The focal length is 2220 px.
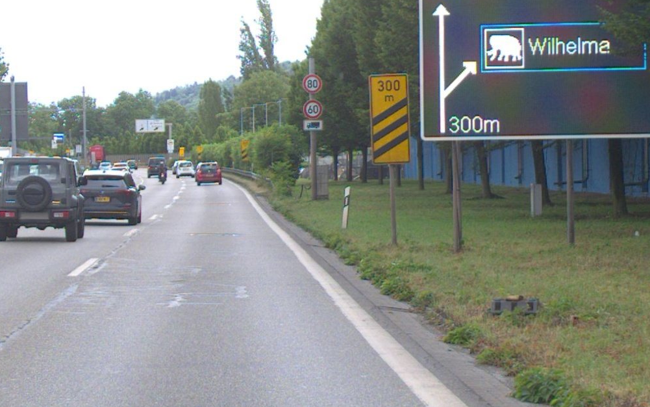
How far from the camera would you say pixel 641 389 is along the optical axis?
14174 millimetres

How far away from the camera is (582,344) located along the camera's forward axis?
1756 cm

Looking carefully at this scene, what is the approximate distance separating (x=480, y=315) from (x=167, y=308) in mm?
3890

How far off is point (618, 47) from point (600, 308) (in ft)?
35.4

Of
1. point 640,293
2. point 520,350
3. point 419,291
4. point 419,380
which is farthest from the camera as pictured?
point 419,291

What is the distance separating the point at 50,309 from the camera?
76.2 feet

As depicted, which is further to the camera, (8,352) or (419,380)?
(8,352)

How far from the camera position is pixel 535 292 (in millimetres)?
23742

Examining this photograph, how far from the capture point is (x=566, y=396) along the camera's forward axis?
14588 millimetres

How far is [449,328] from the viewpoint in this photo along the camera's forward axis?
852 inches

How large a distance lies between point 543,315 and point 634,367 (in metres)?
4.70

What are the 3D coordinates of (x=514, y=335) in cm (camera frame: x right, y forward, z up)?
(160, 1890, -111)

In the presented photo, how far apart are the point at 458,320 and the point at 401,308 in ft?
6.24

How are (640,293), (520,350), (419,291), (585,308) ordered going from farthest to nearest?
(419,291) → (640,293) → (585,308) → (520,350)

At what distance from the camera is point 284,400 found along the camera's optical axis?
14544 mm

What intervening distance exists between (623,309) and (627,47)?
1090 centimetres

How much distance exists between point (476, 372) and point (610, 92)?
18.2 metres

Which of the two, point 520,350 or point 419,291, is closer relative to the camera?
point 520,350

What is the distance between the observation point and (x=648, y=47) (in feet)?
102

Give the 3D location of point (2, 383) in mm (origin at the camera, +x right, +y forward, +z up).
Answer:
(-2253, 15490, -1249)

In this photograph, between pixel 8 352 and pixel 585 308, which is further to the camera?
pixel 585 308

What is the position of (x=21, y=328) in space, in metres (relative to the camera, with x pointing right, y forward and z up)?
(-2.78, 20.24, -1.14)

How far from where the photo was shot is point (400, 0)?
2611 inches
